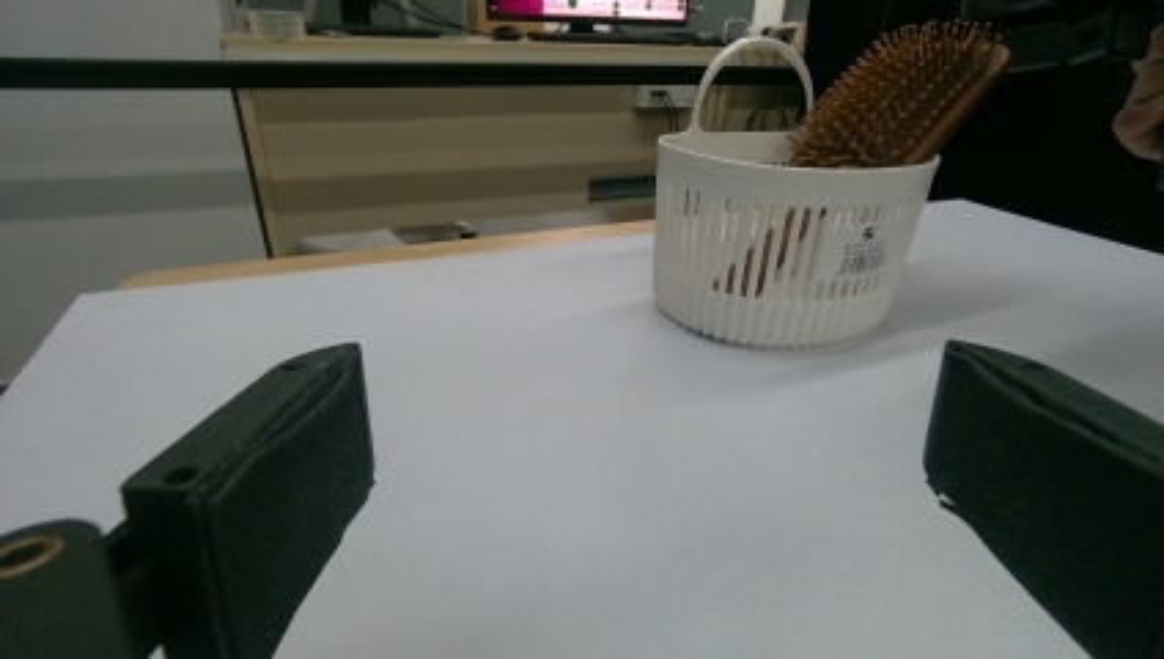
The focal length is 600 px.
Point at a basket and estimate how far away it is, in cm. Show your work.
Pixel: (781, 240)
Edges: (658, 159), (907, 245)
Size in the image = √((907 − 658)² + (245 − 159)²) = 263 px
True size ≈ 14.2 cm
Depth = focal length × true size / size in the image = 600 × 14.2 / 263 = 32.4 cm
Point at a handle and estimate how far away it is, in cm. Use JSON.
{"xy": [750, 42], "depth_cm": 35.4}
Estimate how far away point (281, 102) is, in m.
1.236
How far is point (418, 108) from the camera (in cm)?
135.4
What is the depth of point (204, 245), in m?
1.270
